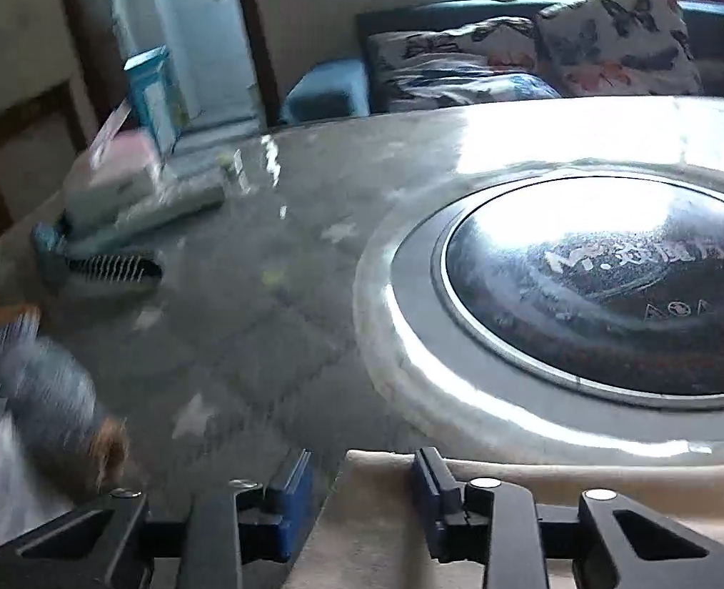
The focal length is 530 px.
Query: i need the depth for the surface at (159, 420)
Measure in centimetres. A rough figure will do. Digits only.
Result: 22
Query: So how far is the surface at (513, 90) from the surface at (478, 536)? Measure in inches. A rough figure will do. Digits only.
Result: 66
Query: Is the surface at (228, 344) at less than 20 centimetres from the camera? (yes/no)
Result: No.
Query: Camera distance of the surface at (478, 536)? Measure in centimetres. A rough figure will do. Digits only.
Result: 9
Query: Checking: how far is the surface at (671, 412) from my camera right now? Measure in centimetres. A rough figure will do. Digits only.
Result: 18
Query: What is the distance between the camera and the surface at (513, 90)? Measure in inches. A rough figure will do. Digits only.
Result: 61
